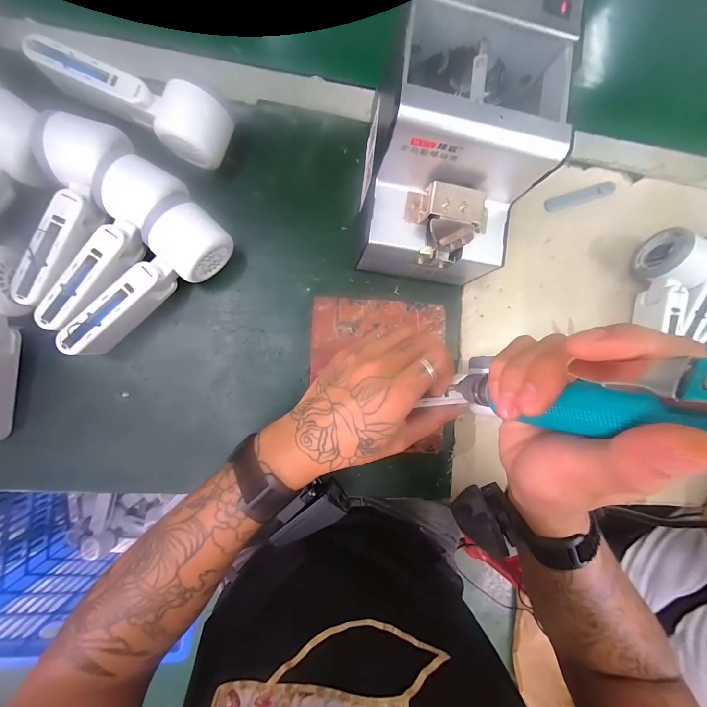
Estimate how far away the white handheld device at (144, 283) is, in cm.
28.2
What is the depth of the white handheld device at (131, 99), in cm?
28.7
